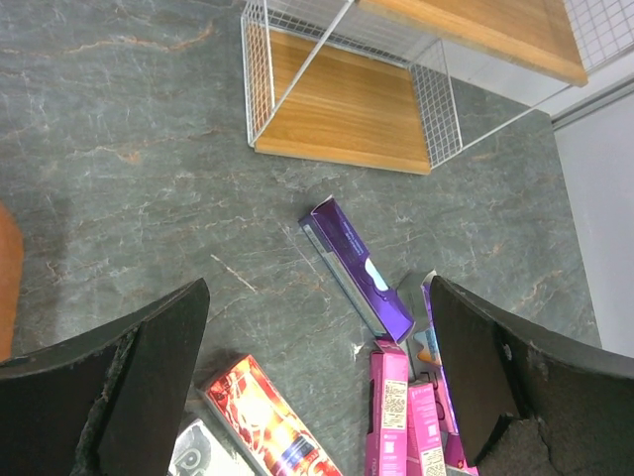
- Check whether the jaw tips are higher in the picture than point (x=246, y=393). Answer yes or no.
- Yes.
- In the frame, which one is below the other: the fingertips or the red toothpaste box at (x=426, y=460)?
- The red toothpaste box at (x=426, y=460).
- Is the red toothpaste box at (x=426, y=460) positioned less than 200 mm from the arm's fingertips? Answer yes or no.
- No.
